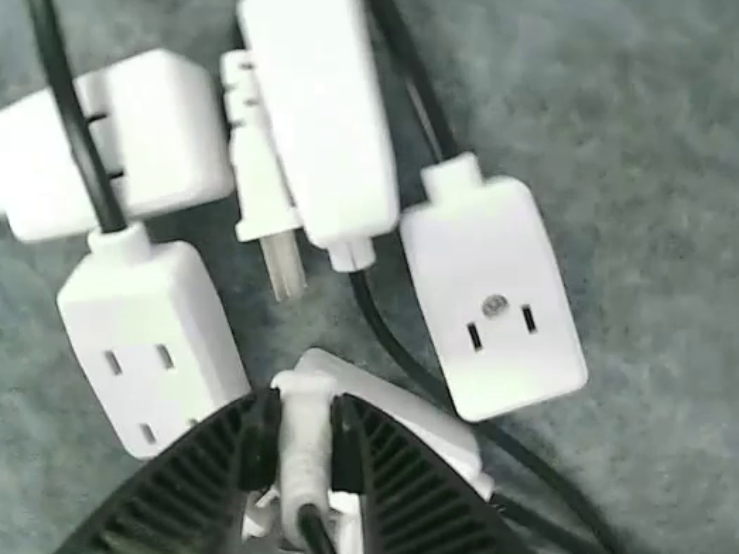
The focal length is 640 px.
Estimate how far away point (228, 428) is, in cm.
11.7
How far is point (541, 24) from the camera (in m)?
0.134
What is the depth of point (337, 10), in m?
0.118
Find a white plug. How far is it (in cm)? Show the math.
Position in the image: (301, 23)
Edges: (273, 136), (384, 108)
Size in pixels = √((384 − 273)² + (136 − 108)²) = 114 px
Physical size ≈ 2.2 cm
Depth = focal length × physical size / size in pixels = 640 × 2.2 / 114 = 12.4 cm
